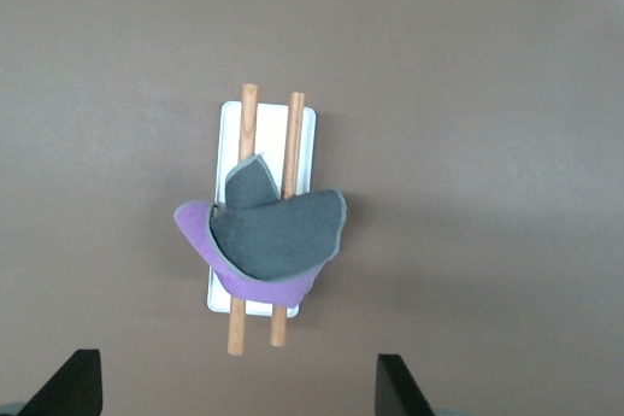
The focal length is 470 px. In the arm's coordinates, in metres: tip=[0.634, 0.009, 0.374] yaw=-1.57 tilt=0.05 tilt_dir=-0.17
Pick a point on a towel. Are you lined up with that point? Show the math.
Towel: pixel (274, 241)
Where the gripper would land: (256, 265)
Gap right in the image ≈ 0.015 m
Gap up in the image ≈ 0.019 m
Image right, in the arm's axes = (cos(yaw), sin(yaw)) = (cos(-1.57), sin(-1.57)) = (0.001, -1.000)
Image up, in the arm's axes = (-sin(yaw), cos(yaw)) = (1.000, 0.001)
Move = gap right × image right + gap up × image up = 0.015 × (0.001, -1.000) + 0.019 × (1.000, 0.001) = (0.019, -0.015) m
Target = tip + move = (0.634, 0.009) + (0.019, -0.015) = (0.653, -0.006) m
Length of the move = √(0.019² + (-0.015)²) = 0.024 m
Lined up (within 0.02 m)? 0.024 ≥ 0.02, so no
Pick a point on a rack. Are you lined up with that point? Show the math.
Rack: pixel (266, 132)
Where the gripper would land: (256, 265)
Gap right in the image ≈ 0.011 m
Gap up in the image ≈ 0.130 m
Image right, in the arm's axes = (cos(yaw), sin(yaw)) = (cos(-1.57), sin(-1.57)) = (0.001, -1.000)
Image up, in the arm's axes = (-sin(yaw), cos(yaw)) = (1.000, 0.001)
Move = gap right × image right + gap up × image up = 0.011 × (0.001, -1.000) + 0.130 × (1.000, 0.001) = (0.130, -0.011) m
Target = tip + move = (0.634, 0.009) + (0.130, -0.011) = (0.764, -0.002) m
Length of the move = √(0.130² + (-0.011)²) = 0.130 m
Lined up (within 0.02 m)? 0.130 ≥ 0.02, so no
